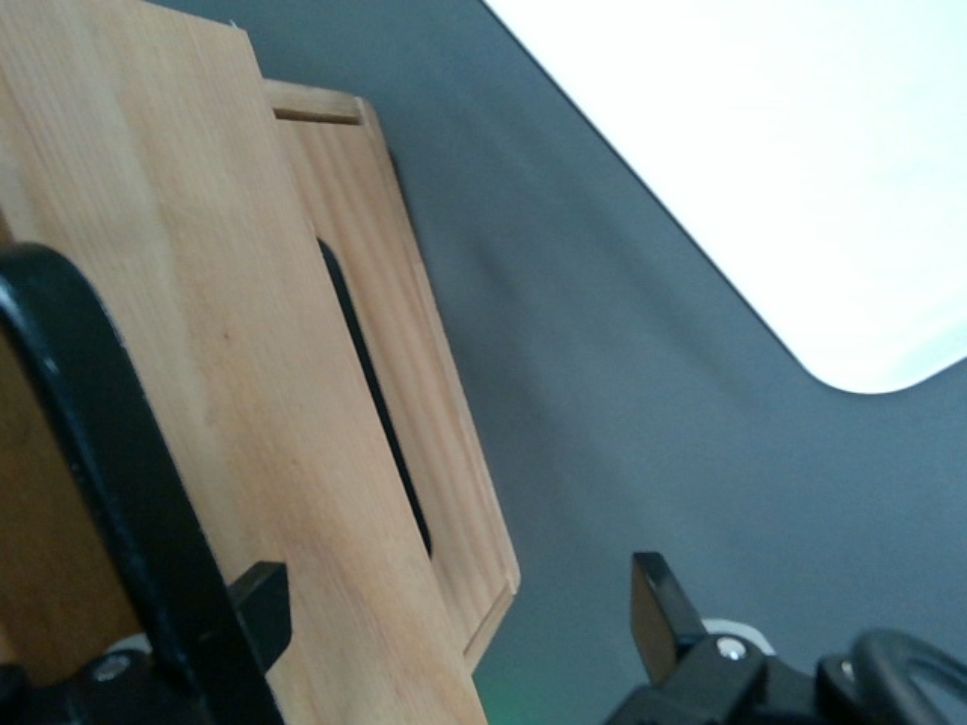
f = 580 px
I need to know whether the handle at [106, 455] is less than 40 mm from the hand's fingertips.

nope

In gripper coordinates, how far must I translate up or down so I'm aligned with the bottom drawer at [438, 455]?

26 mm down

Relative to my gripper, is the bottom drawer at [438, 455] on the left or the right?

left

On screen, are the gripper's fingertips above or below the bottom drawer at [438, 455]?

below

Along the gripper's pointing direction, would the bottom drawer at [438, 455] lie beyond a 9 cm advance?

yep

